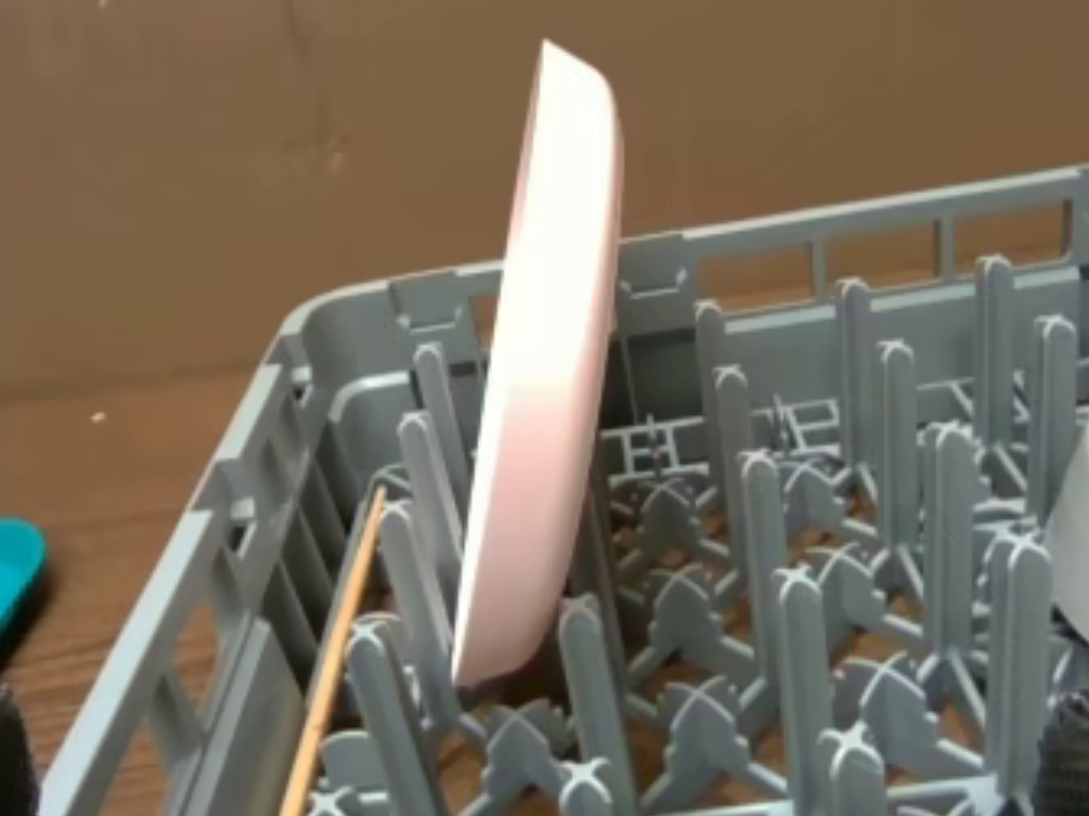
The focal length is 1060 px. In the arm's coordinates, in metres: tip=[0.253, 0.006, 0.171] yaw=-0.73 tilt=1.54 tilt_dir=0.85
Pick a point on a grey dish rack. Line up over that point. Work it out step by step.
Grey dish rack: pixel (811, 586)
Where the gripper would land: below the image
Offset right in the image ≈ 0.048 m
Offset up in the image ≈ 0.122 m
Image right, in the arm's axes = (cos(yaw), sin(yaw)) = (cos(-0.73), sin(-0.73)) = (0.745, -0.667)
Image up, in the arm's axes = (-sin(yaw), cos(yaw)) = (0.667, 0.745)
Move = offset right × image right + offset up × image up = 0.048 × (0.745, -0.667) + 0.122 × (0.667, 0.745) = (0.117, 0.059) m
Goal = tip + move = (0.253, 0.006) + (0.117, 0.059) = (0.370, 0.065) m
Length of the move = √(0.117² + 0.059²) = 0.131 m
Lined up already (within 0.02 m)? 0.131 ≥ 0.02, so no
